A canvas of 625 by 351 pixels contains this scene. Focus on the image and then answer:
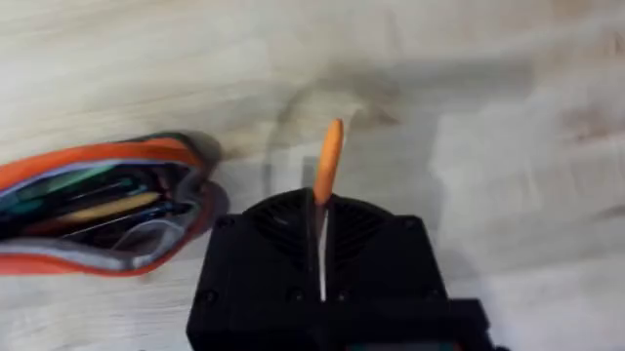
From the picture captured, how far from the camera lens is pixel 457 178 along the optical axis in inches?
11.38

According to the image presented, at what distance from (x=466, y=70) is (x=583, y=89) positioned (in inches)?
3.56

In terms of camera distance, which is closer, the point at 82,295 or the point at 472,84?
the point at 472,84

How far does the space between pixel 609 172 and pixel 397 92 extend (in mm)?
178

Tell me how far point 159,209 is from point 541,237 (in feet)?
1.001

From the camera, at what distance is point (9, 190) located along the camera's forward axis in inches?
8.36

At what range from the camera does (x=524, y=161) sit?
0.284 m

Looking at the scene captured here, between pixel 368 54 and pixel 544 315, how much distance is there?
0.258 metres

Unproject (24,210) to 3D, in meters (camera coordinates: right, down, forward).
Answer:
(-0.227, 0.031, 0.276)

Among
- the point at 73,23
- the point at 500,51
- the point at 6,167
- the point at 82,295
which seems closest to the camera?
the point at 6,167

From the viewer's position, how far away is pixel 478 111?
11.14 inches

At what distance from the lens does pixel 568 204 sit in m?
0.285

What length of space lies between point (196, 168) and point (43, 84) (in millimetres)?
170

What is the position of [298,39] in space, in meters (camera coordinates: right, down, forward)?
(-0.015, -0.106, 0.287)

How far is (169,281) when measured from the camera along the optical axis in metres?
0.314

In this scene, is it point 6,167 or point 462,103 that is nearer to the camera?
point 6,167

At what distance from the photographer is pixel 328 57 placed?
28.7 cm

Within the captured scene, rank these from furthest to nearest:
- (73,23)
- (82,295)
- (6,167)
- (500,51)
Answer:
(82,295) → (73,23) → (500,51) → (6,167)

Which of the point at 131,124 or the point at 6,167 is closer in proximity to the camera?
the point at 6,167

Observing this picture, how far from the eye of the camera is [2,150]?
1.033 ft

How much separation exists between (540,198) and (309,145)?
0.626 feet

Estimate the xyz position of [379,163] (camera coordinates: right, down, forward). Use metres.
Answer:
(0.051, -0.006, 0.292)

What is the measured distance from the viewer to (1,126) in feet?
1.026
